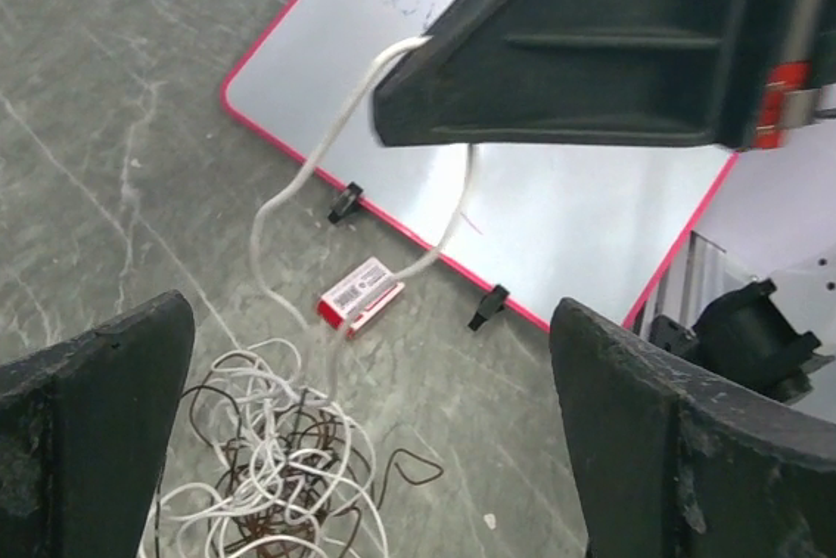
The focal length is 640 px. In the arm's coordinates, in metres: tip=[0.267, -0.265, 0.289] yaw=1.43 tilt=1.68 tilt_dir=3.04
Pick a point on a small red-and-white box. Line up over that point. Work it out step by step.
Small red-and-white box: at (342, 300)
Going straight down, the gripper lands: below the image
Offset right in the image ≈ 0.059 m
Offset up in the image ≈ 0.219 m
Image right, in the arm's axes = (cos(yaw), sin(yaw)) = (cos(1.43), sin(1.43)) = (0.140, 0.990)
Image up, in the arm's axes = (-sin(yaw), cos(yaw)) = (-0.990, 0.140)
Move = offset right × image right + offset up × image up = 0.059 × (0.140, 0.990) + 0.219 × (-0.990, 0.140) = (-0.209, 0.089) m
New position = tip + move = (0.267, -0.265) + (-0.209, 0.089) = (0.058, -0.176) m
Distance to move = √((-0.209)² + 0.089²) = 0.227 m
Lined up before moving (within 0.02 m)? 0.227 ≥ 0.02, so no
